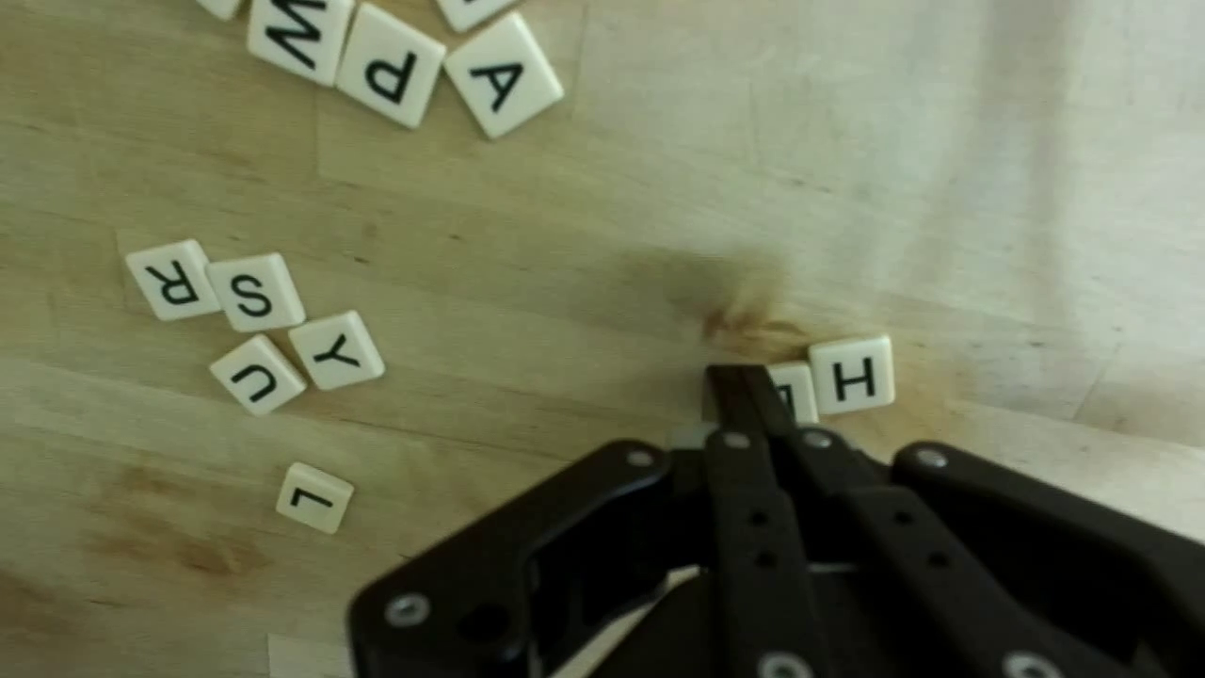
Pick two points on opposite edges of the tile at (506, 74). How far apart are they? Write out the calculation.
Physical size ≈ 1.9 cm
Opposite edges: (464, 101), (542, 52)
Size in pixels = √((542 − 464)² + (101 − 52)²) = 92 px
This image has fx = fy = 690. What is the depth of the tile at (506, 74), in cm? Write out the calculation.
Distance = focal length × physical size / size in pixels = 690 × 1.9 / 92 = 14.2 cm
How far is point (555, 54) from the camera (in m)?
0.143
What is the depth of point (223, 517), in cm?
21.2
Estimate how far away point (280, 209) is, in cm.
16.4
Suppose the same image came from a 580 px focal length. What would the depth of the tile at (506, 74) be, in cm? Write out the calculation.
Distance = focal length × physical size / size in pixels = 580 × 1.9 / 92 = 12.0 cm
